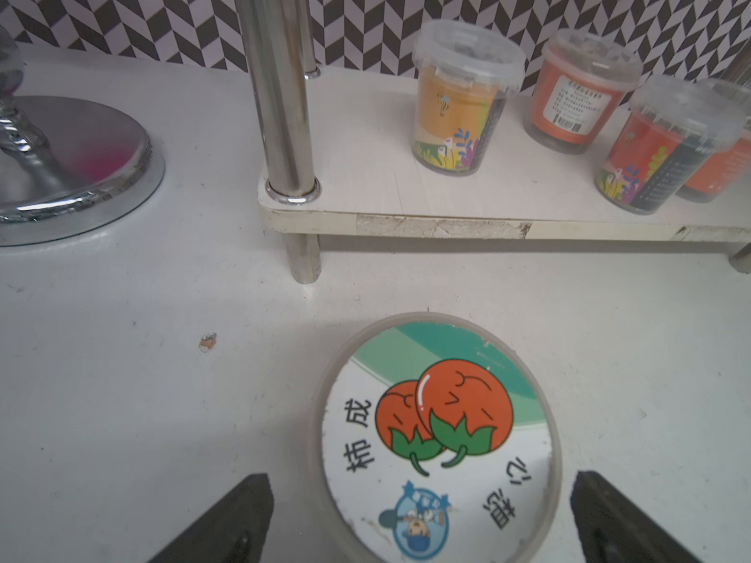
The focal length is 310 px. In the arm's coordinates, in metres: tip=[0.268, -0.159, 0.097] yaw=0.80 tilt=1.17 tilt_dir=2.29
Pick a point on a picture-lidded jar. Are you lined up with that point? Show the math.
Picture-lidded jar: pixel (469, 63)
Spot straight below the gripper: (405, 477)
Gap right in the picture ≈ 0.026 m
Gap up in the picture ≈ 0.183 m
Picture right, in the arm's axes = (cos(yaw), sin(yaw)) = (cos(0.80), sin(0.80)) = (0.697, 0.717)
Picture up, in the arm's axes = (-sin(yaw), cos(yaw)) = (-0.717, 0.697)
Move = gap right × picture right + gap up × picture up = 0.026 × (0.697, 0.717) + 0.183 × (-0.717, 0.697) = (-0.113, 0.146) m
New position = tip + move = (0.268, -0.159) + (-0.113, 0.146) = (0.155, -0.013) m
Distance to move = √((-0.113)² + 0.146²) = 0.185 m
Lined up (within 0.02 m)? 0.185 ≥ 0.02, so no
